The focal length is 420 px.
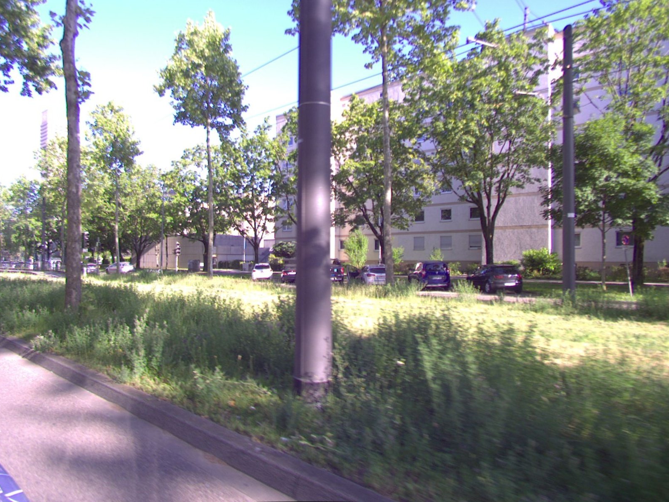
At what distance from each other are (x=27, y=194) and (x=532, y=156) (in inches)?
2031

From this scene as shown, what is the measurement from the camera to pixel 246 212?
4590cm

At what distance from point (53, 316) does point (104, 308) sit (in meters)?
1.15

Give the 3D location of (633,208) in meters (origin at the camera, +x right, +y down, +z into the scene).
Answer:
(13.81, -1.93, 20.16)

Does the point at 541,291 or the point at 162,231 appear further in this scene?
the point at 162,231

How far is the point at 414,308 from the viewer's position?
12.3 metres

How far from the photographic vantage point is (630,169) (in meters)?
18.8

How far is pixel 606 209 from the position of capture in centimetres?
1944

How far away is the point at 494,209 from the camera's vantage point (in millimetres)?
37882

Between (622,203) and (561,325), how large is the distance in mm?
13187

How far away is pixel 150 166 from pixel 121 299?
5848 cm

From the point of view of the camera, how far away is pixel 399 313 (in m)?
11.2

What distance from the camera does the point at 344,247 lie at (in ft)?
147

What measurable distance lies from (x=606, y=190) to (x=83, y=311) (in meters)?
22.9

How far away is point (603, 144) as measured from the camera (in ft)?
61.1

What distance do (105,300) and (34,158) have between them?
133 feet

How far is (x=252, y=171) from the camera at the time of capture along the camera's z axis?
41.0m

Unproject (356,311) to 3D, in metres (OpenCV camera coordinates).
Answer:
(0.57, 1.56, 11.25)

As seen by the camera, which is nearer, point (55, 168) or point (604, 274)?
point (604, 274)

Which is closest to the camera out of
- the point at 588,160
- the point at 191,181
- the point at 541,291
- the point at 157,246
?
the point at 588,160

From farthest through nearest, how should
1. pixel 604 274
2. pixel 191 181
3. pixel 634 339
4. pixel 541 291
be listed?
pixel 191 181, pixel 604 274, pixel 541 291, pixel 634 339

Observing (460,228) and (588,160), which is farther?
(460,228)

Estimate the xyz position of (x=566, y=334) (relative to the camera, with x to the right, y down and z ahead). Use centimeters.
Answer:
(412, 145, 768)
